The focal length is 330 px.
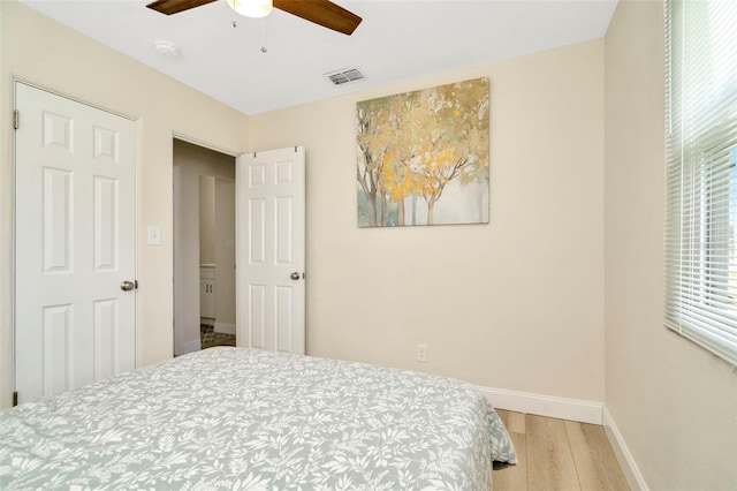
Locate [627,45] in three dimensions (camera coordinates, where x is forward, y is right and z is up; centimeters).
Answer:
(167, 131, 102)

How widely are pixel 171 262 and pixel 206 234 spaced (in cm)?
280

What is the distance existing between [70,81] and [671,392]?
11.0 ft

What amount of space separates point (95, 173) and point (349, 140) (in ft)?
5.90

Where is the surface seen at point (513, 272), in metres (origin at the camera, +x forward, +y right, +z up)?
(2.32, 1.02, -0.19)

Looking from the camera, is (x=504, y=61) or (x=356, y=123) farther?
(x=356, y=123)

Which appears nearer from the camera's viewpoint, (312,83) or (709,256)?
(709,256)

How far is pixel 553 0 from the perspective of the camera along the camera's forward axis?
5.86 ft

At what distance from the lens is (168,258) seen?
2557 mm

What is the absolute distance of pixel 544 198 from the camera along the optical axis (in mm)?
2238

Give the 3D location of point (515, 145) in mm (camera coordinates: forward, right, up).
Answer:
(2311, 1032, 700)

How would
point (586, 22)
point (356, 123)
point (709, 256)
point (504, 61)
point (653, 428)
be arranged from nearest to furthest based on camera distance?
point (709, 256)
point (653, 428)
point (586, 22)
point (504, 61)
point (356, 123)

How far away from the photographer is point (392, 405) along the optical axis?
1.18 m

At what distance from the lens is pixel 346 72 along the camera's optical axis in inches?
98.9

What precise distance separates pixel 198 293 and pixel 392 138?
2.84m

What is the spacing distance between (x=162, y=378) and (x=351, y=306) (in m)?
1.60

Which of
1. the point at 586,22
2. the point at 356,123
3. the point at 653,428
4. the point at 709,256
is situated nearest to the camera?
the point at 709,256

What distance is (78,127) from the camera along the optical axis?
2.01 m

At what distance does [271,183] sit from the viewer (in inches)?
118

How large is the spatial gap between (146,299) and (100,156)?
1.01 m

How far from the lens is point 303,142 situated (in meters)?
3.04

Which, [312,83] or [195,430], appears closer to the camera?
[195,430]

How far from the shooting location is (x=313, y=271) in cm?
300
